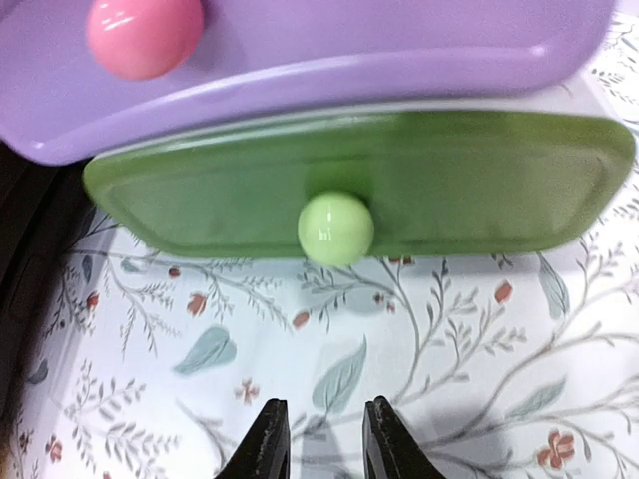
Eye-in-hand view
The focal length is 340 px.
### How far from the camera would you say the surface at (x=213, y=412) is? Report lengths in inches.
4.9in.

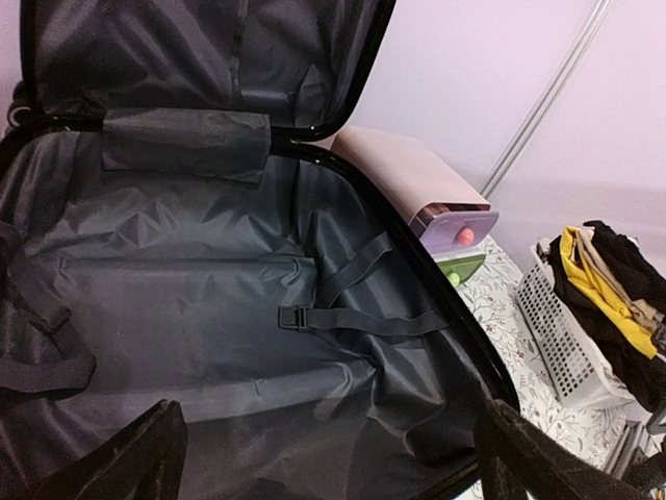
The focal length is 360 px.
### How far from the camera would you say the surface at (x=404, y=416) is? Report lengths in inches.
12.0in.

